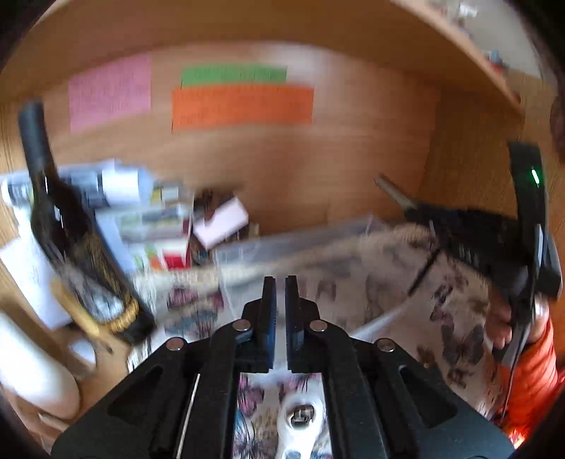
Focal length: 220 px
**Please tell me whether pixel (238, 178) or pixel (397, 231) is farther from the camera.
A) pixel (238, 178)
B) pixel (397, 231)**
B)

**depth from camera for pixel (351, 322)
A) 25.7cm
B) 16.8cm**
A)

**How far back from the lens is pixel (243, 54)?
A) 21.7cm
B) 15.2cm**
A)

**Kindly provide the distance between pixel (217, 173) and pixel (351, 322).
A) 28.7cm
B) 14.2cm
C) 10.0cm
D) 20.2cm**
A)

**Depth reading at pixel (355, 160)?
A) 20.9cm
B) 37.1cm**
B)

**Which one is less deep in the scene, pixel (217, 173) or pixel (173, 93)?
A) pixel (217, 173)
B) pixel (173, 93)**
B)

**Pixel (243, 54) and pixel (355, 160): distance?
A) 26.4cm
B) 15.5cm**
A)

